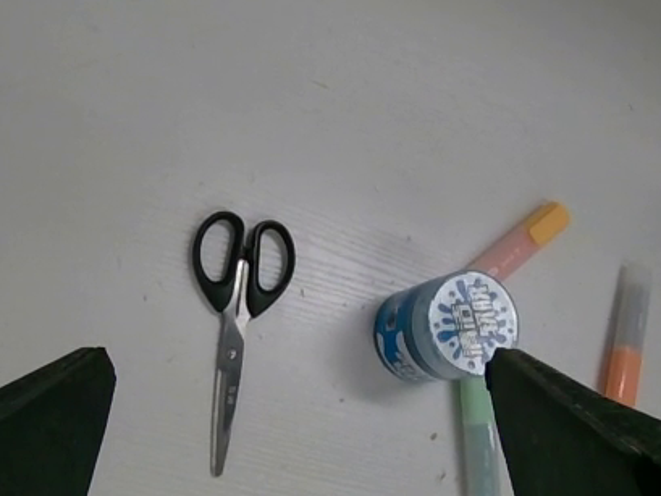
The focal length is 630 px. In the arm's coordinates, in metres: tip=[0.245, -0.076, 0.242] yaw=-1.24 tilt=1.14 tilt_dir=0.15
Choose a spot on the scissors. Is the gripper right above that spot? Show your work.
Scissors: at (239, 298)
Going straight down, the gripper lands at: (169, 403)
Gap right in the image: about 0.039 m
Gap up in the image: about 0.063 m
Image right, in the arm's axes = (cos(yaw), sin(yaw)) = (cos(-1.24), sin(-1.24)) = (0.325, -0.946)
Image up, in the arm's axes = (-sin(yaw), cos(yaw)) = (0.946, 0.325)
Move = gap right * image right + gap up * image up = 0.039 * (0.325, -0.946) + 0.063 * (0.946, 0.325) = (0.072, -0.016) m
Goal = tip + move = (0.245, -0.076) + (0.072, -0.016) = (0.317, -0.092) m
Distance to move = sqrt(0.072^2 + (-0.016)^2) = 0.074 m
Lined up (within 0.02 m)? 0.074 >= 0.02, so no
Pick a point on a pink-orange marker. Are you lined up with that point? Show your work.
Pink-orange marker: at (551, 218)
Going straight down, the gripper lands at: (169, 403)
Gap right in the image: about 0.272 m
Gap up in the image: about 0.137 m
Image right, in the arm's axes = (cos(yaw), sin(yaw)) = (cos(-1.24), sin(-1.24)) = (0.325, -0.946)
Image up, in the arm's axes = (-sin(yaw), cos(yaw)) = (0.946, 0.325)
Move = gap right * image right + gap up * image up = 0.272 * (0.325, -0.946) + 0.137 * (0.946, 0.325) = (0.218, -0.213) m
Goal = tip + move = (0.245, -0.076) + (0.218, -0.213) = (0.463, -0.289) m
Distance to move = sqrt(0.218^2 + (-0.213)^2) = 0.305 m
Lined up (within 0.02 m)? 0.305 >= 0.02, so no
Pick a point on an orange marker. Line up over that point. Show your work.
Orange marker: at (634, 281)
Going straight down, the gripper lands at: (169, 403)
Gap right in the image: about 0.364 m
Gap up in the image: about 0.099 m
Image right, in the arm's axes = (cos(yaw), sin(yaw)) = (cos(-1.24), sin(-1.24)) = (0.325, -0.946)
Image up, in the arm's axes = (-sin(yaw), cos(yaw)) = (0.946, 0.325)
Move = gap right * image right + gap up * image up = 0.364 * (0.325, -0.946) + 0.099 * (0.946, 0.325) = (0.212, -0.312) m
Goal = tip + move = (0.245, -0.076) + (0.212, -0.312) = (0.457, -0.388) m
Distance to move = sqrt(0.212^2 + (-0.312)^2) = 0.377 m
Lined up before moving (within 0.02 m)? 0.377 >= 0.02, so no
